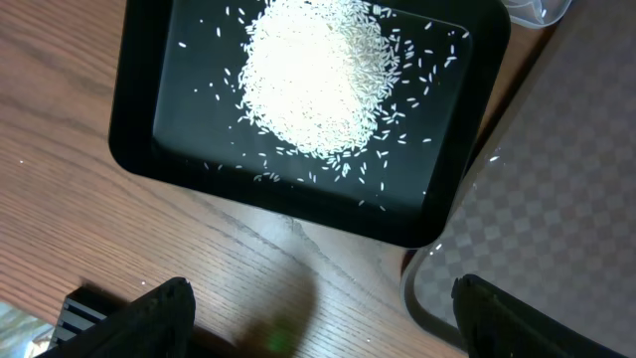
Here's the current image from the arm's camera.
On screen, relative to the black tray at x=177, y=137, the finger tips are lower.
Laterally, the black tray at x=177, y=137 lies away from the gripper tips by 12.7 cm to the left.
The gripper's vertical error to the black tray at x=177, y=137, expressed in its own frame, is 2.1 cm down.
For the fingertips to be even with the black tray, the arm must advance 20.4 cm.
